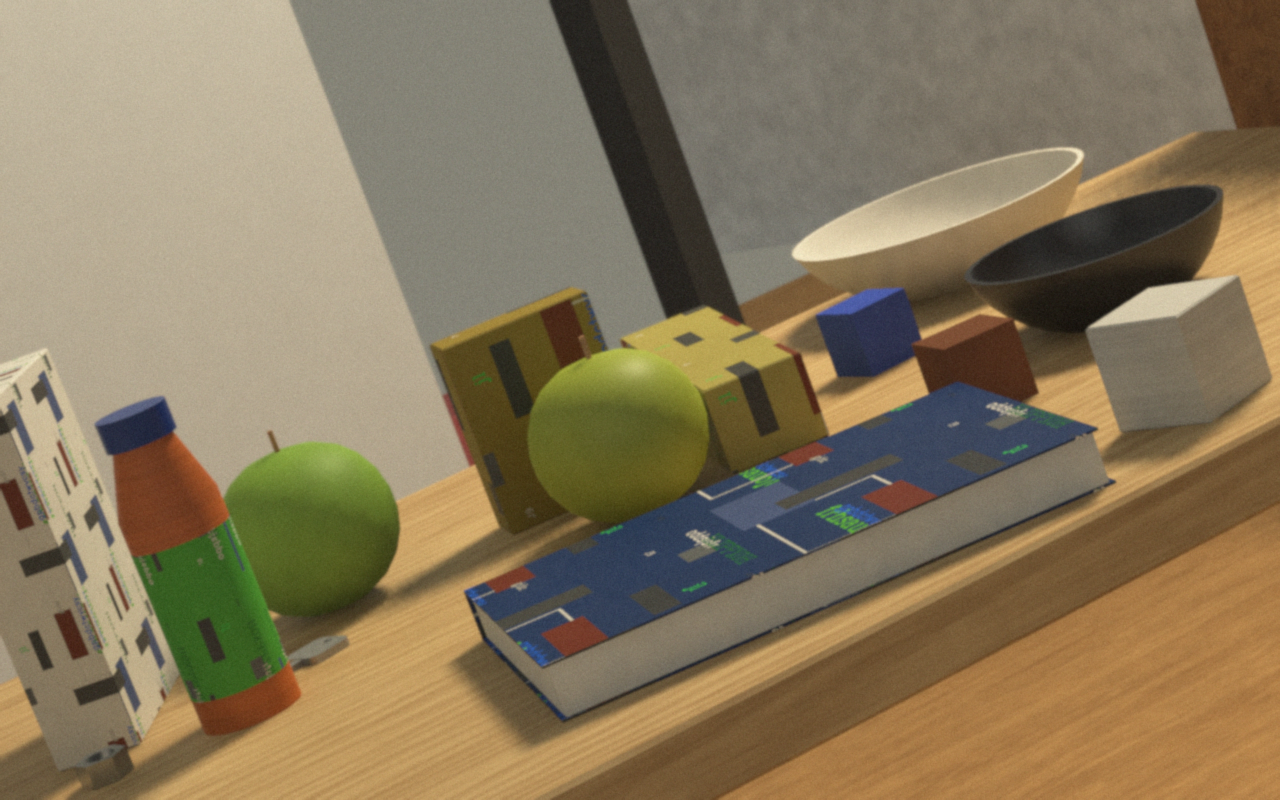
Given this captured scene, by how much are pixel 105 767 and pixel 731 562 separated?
11.00 inches

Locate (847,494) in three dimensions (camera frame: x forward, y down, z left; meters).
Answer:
(1.146, 0.036, -0.078)

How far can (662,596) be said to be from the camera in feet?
3.616

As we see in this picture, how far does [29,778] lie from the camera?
1.269 meters

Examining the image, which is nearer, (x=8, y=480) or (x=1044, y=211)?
(x=8, y=480)

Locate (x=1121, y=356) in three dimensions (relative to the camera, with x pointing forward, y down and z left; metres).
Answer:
(1.161, -0.017, -0.184)

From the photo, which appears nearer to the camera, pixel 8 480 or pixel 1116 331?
pixel 1116 331

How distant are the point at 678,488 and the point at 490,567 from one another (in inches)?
3.71

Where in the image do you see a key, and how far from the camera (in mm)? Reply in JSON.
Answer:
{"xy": [318, 651], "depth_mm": 1284}

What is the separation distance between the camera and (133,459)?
1.206 meters

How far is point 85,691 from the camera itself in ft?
4.106

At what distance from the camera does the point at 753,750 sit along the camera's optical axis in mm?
1036

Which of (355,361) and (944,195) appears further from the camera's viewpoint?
(355,361)

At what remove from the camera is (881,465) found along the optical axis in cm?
117.0

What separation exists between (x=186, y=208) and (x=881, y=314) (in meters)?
2.421

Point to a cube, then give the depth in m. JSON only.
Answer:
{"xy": [977, 358], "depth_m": 1.271}

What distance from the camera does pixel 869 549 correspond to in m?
1.097

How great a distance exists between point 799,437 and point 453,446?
2578 millimetres

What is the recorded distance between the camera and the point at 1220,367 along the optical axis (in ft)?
3.777
